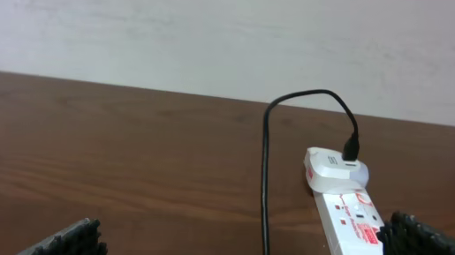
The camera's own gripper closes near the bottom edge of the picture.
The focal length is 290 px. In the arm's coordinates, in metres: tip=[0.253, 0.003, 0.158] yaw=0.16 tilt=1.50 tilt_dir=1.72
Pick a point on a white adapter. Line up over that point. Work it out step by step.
White adapter: pixel (337, 176)
Going straight down, the gripper lands: below the picture
Offset right in the picture: about 0.130 m
Offset up in the picture: about 0.205 m
Picture right, in the arm's axes = (cos(yaw), sin(yaw)) = (cos(0.16), sin(0.16)) = (0.987, 0.159)
Picture up, in the arm's axes = (-sin(yaw), cos(yaw)) = (-0.159, 0.987)
Move = offset right * picture right + offset up * picture up = 0.130 * (0.987, 0.159) + 0.205 * (-0.159, 0.987) = (0.096, 0.223) m
Goal = tip + move = (0.253, 0.003) + (0.096, 0.223) = (0.349, 0.226) m
Length of the move = sqrt(0.096^2 + 0.223^2) = 0.243 m
Already lined up (within 0.02 m)? 0.243 >= 0.02, so no
